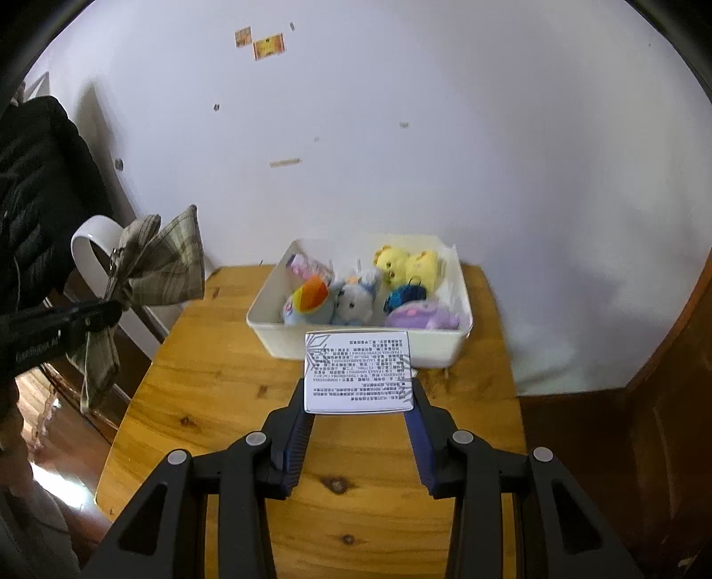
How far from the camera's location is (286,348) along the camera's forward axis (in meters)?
0.424

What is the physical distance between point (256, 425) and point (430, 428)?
0.349 meters

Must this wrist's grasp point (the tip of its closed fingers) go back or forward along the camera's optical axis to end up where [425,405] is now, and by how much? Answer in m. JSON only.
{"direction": "back", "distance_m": 0.039}

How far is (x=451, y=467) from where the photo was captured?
6.5cm

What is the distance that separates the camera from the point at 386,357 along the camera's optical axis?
0.097m

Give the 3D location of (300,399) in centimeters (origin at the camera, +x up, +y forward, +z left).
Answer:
(-3.4, 9.2, 2.1)

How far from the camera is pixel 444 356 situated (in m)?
0.361

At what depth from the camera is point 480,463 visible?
5.9cm

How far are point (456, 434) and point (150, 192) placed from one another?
877mm

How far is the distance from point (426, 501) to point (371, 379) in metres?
0.273

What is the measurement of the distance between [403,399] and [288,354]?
37.0cm

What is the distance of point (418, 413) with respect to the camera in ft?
0.287

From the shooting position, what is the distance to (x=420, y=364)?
1.252 ft

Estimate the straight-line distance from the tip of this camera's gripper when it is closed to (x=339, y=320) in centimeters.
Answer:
29.7

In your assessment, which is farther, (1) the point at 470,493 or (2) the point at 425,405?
(2) the point at 425,405

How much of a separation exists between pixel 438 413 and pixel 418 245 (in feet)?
1.584

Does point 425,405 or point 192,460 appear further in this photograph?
point 425,405

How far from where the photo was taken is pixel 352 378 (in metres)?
0.093

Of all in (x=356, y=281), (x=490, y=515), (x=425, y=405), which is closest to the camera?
(x=490, y=515)

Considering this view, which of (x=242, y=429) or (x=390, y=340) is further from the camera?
(x=242, y=429)

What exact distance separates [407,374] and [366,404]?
18 mm

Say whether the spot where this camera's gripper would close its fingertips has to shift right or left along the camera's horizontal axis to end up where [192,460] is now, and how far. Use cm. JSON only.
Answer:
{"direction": "left", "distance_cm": 4.9}

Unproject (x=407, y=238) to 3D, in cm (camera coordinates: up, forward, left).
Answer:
(12.9, 53.5, -9.4)

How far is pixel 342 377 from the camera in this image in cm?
9.3

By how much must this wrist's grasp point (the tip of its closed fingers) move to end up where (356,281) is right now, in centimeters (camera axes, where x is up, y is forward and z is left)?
(7.2, 34.2, 0.7)

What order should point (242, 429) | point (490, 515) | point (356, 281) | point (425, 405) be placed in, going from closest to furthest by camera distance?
point (490, 515)
point (425, 405)
point (242, 429)
point (356, 281)

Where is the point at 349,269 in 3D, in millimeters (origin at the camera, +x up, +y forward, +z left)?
(70, 586, 22)
